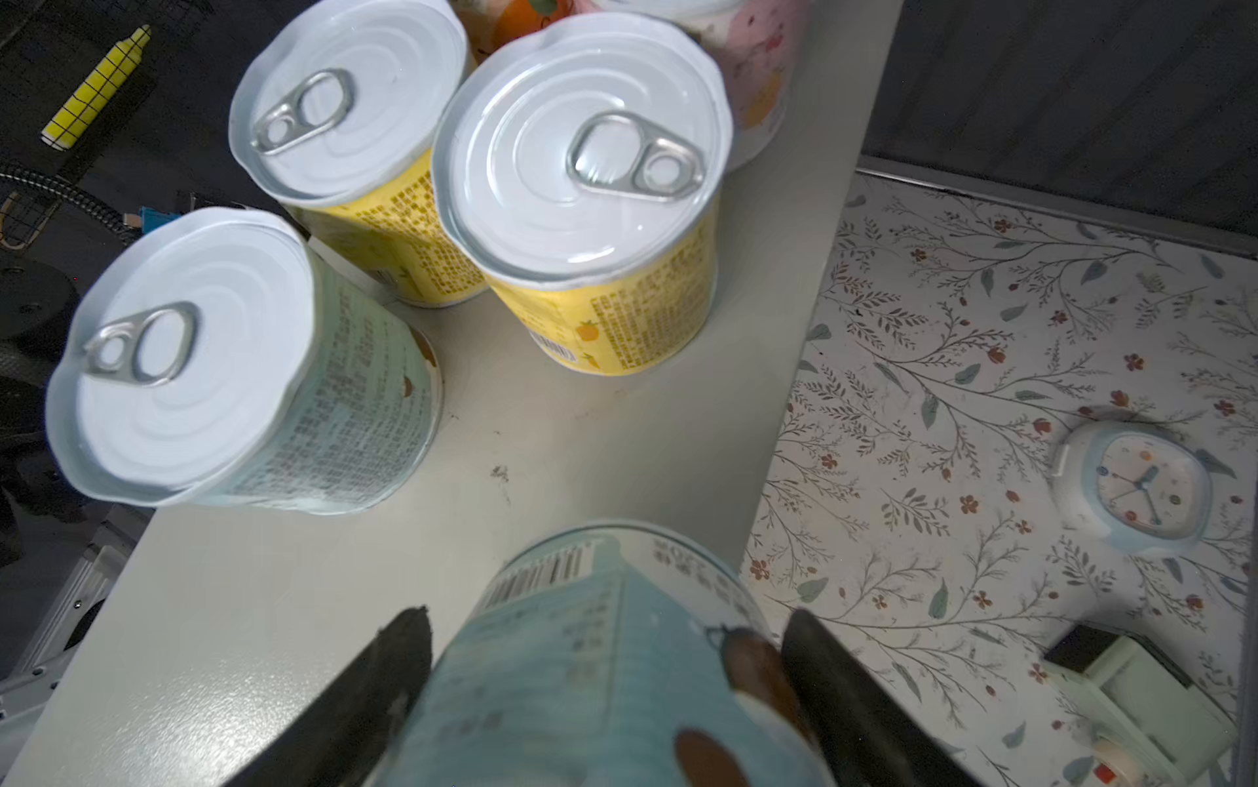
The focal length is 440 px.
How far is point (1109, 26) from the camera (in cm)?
37.1
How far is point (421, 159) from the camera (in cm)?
12.0
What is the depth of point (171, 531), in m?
0.167
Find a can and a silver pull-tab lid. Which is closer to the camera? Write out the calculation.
Can: at (242, 383), depth ≈ 10.8 cm
Silver pull-tab lid: at (282, 129), depth ≈ 13.0 cm
Comparison: 10.8 < 13.0
Answer: can
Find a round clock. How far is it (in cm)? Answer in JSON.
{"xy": [1129, 482], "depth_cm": 38.7}
